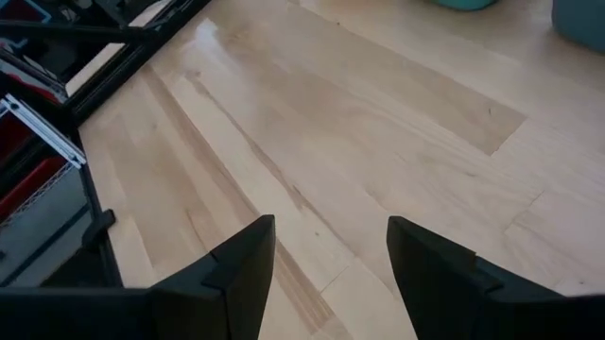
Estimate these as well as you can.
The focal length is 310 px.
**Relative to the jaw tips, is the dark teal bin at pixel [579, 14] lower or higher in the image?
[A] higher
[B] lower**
A

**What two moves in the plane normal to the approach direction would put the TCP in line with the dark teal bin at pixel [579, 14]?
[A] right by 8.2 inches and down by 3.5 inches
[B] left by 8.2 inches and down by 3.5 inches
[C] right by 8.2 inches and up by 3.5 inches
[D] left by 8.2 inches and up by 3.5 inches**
C

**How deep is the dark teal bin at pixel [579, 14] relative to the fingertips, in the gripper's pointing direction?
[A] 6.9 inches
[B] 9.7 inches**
A

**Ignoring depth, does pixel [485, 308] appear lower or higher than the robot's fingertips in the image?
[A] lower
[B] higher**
A

